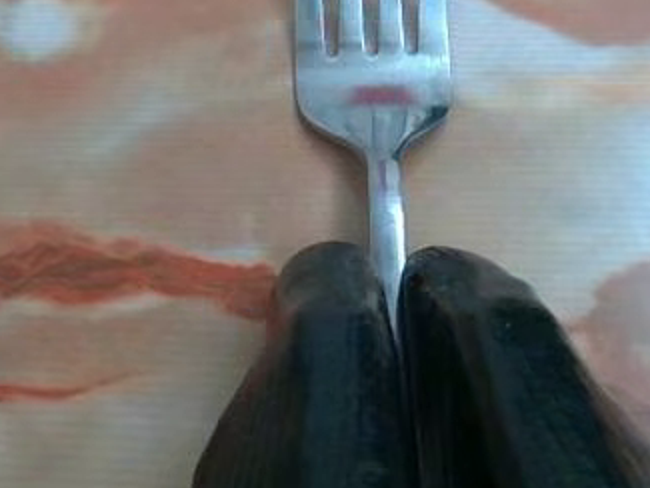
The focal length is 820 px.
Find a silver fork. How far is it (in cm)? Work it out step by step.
Pixel: (371, 99)
Opposite edges: (295, 75), (449, 75)
Apparent size = 449 - 295 = 154 px
Actual size ≈ 2.5 cm
Depth = focal length · actual size / apparent size = 820 · 2.5 / 154 = 13.3 cm
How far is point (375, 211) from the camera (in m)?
0.122
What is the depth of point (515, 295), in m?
0.084
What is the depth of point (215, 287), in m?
0.110
